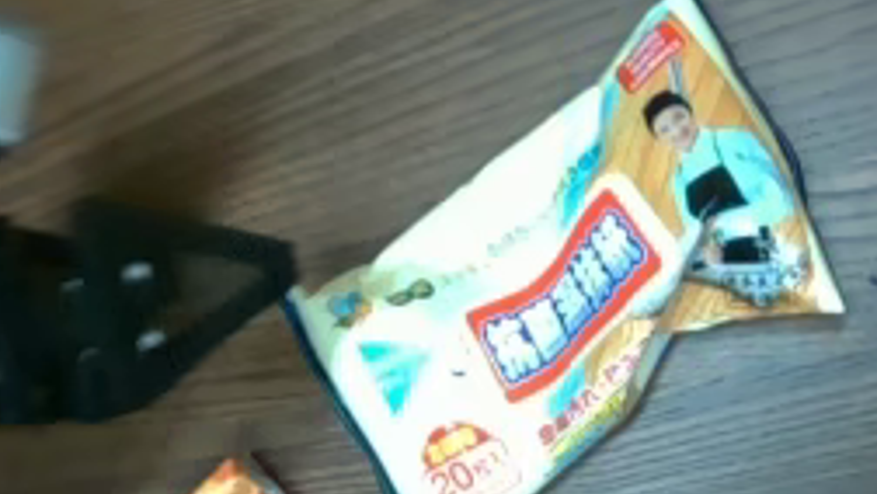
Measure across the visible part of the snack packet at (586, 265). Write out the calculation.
Real size ≈ 19.4 cm
Edge pixels: (349, 424), (777, 138)
Apparent size = sqrt((777 - 349)^2 + (424 - 138)^2) = 515 px
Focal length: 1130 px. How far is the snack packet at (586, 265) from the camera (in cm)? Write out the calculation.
Depth = focal length * real size / apparent size = 1130 * 19.4 / 515 = 42.6 cm
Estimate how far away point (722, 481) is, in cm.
44.0
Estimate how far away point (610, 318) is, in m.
0.415
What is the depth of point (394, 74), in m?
0.492
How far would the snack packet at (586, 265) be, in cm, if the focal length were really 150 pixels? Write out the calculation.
Depth = focal length * real size / apparent size = 150 * 19.4 / 515 = 5.7 cm
